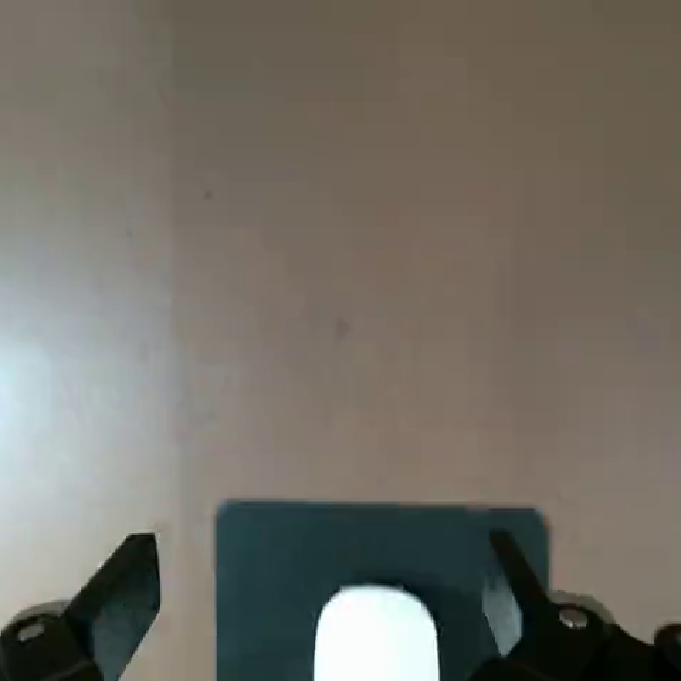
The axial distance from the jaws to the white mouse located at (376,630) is 8 cm.
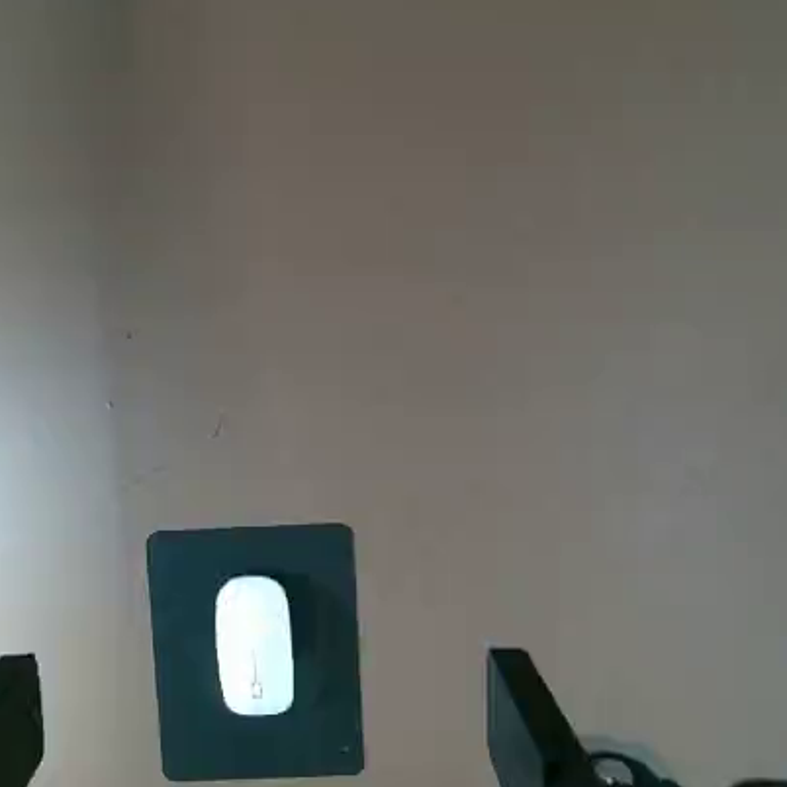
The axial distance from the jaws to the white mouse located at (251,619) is 40 cm.
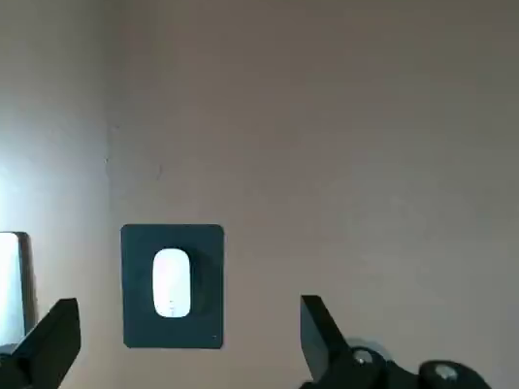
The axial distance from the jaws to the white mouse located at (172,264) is 41 cm.
